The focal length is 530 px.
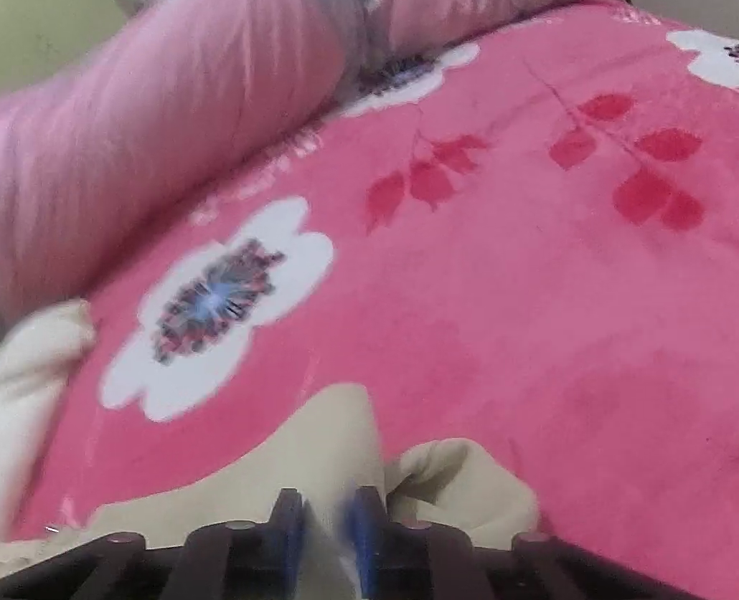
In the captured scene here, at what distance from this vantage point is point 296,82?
618mm

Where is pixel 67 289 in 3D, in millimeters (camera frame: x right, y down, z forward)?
(-387, -23, 616)

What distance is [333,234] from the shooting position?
1.447 feet

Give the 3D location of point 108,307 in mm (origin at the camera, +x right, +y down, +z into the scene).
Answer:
(-296, 3, 563)

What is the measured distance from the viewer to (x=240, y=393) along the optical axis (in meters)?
0.342

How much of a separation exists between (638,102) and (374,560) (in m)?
0.434

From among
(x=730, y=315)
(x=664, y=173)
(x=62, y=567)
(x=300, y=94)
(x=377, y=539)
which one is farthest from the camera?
(x=300, y=94)

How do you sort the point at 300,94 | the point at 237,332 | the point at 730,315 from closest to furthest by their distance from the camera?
the point at 730,315
the point at 237,332
the point at 300,94

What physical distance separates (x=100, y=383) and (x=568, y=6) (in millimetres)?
780

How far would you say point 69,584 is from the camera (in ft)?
0.220

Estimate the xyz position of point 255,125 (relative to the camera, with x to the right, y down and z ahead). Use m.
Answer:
(-0.135, -0.218, 0.627)

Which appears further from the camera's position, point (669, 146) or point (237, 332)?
point (237, 332)

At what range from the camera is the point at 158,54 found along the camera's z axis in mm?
544

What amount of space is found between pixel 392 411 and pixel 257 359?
5.11 inches

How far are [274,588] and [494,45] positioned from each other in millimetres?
698

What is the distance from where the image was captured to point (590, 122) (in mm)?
401

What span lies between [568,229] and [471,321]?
9.1cm

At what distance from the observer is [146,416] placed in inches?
14.73

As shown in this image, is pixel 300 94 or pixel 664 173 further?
pixel 300 94

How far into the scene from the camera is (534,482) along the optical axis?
200 mm

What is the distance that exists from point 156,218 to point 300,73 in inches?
10.15

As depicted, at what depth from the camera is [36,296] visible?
59.3 centimetres

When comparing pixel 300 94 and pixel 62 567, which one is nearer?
pixel 62 567
